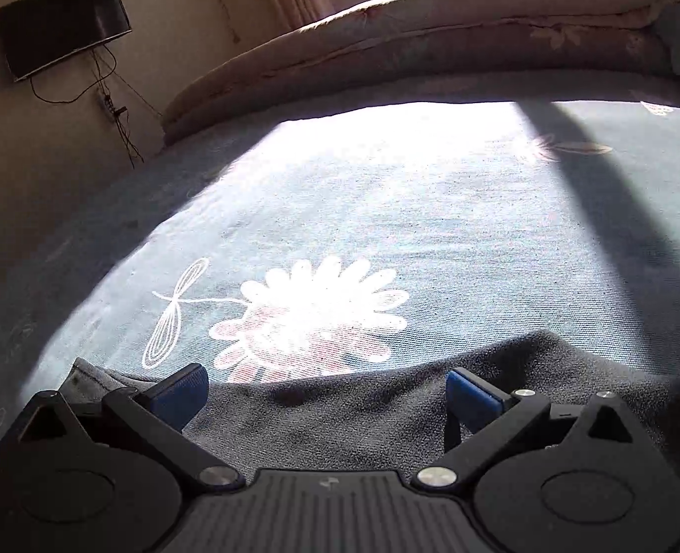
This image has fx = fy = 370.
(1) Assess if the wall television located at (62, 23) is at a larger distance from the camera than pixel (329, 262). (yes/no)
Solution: yes
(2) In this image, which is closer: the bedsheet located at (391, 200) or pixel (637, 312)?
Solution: pixel (637, 312)
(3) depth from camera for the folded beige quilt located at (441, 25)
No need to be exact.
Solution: 69 cm
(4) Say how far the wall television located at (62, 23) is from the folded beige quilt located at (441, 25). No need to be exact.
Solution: 171 cm
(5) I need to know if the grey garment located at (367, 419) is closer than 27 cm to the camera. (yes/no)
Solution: yes
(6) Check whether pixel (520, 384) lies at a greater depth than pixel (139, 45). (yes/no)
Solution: no
